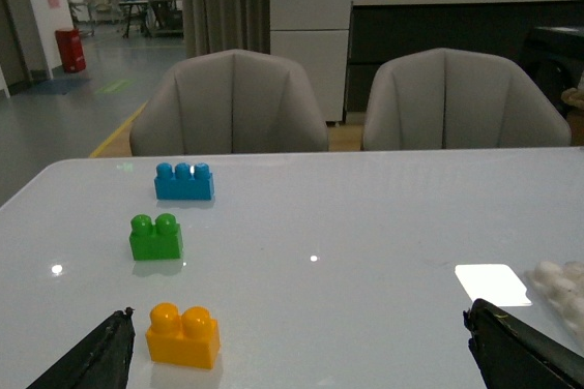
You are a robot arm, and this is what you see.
Q1. Find the left/right offset of the small plastic yellow block @ column 184, row 340 relative to the tips of the gripper.
A: right: 0.072 metres B: left: 0.072 metres
A1. B

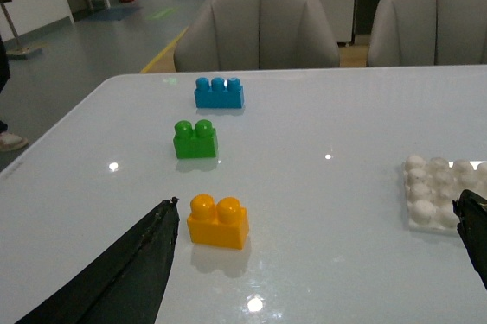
Q2. Find the left/right offset of the small plastic yellow block @ column 220, row 225 relative to the tips of the gripper.
A: left: 0.072 metres B: right: 0.072 metres
A2. A

